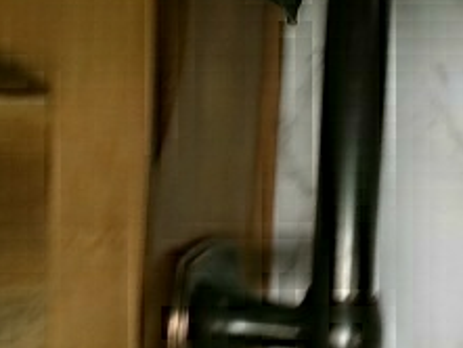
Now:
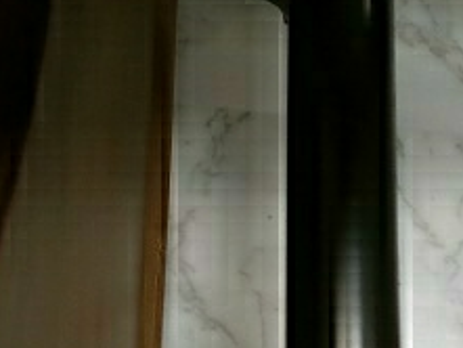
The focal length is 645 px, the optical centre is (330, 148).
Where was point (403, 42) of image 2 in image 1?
out of view
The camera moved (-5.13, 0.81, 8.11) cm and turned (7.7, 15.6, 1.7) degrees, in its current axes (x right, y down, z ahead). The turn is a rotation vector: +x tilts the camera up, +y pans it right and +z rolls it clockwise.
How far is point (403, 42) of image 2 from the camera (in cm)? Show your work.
In image 1: out of view, so can't triangulate
Estimated depth ~ 21.5 cm
